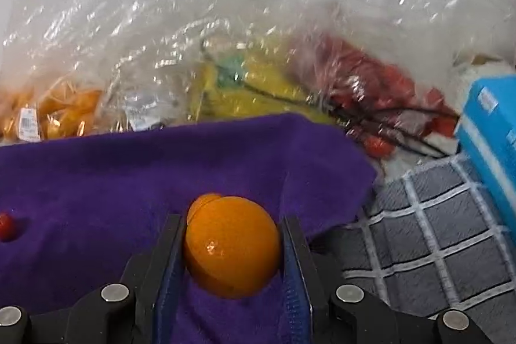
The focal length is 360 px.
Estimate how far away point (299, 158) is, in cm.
23.9
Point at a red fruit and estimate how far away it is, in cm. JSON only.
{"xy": [2, 224], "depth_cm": 25.2}
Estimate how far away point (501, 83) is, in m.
0.193
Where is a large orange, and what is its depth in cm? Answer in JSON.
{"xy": [230, 246], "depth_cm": 10.2}
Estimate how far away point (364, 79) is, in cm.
28.6
